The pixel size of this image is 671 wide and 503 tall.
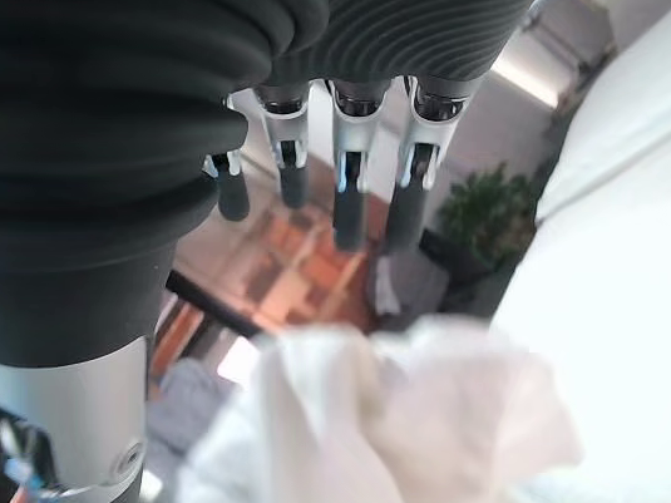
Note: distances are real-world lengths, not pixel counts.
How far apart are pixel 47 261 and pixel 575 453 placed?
25.4 cm

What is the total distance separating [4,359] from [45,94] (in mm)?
80

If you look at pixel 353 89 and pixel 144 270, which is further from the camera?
pixel 353 89

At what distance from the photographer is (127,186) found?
0.061 metres

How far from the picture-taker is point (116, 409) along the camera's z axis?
4.83 inches

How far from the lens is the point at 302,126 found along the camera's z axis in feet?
0.464

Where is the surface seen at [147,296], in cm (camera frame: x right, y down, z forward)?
(-4.6, 1.1, 9.5)

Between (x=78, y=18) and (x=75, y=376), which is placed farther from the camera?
(x=75, y=376)

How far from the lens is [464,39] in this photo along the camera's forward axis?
88 millimetres

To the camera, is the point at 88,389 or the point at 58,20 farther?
the point at 88,389

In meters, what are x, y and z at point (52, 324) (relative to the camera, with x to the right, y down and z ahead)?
(-0.066, 0.017, 0.088)

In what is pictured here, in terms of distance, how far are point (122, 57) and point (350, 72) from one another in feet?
0.194

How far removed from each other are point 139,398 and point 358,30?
0.131 meters

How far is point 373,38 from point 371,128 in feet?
0.186

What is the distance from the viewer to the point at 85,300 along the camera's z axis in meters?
0.075

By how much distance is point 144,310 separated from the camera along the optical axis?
100mm

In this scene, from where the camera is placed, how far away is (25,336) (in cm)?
8.8

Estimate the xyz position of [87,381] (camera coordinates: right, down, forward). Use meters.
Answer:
(-0.070, 0.037, 0.107)

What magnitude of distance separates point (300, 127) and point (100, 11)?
97 millimetres

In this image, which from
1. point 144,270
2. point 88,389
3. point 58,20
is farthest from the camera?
point 88,389

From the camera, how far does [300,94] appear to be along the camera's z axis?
0.123 m

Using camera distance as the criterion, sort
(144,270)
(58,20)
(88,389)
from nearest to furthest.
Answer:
(58,20) → (144,270) → (88,389)

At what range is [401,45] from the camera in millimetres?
89
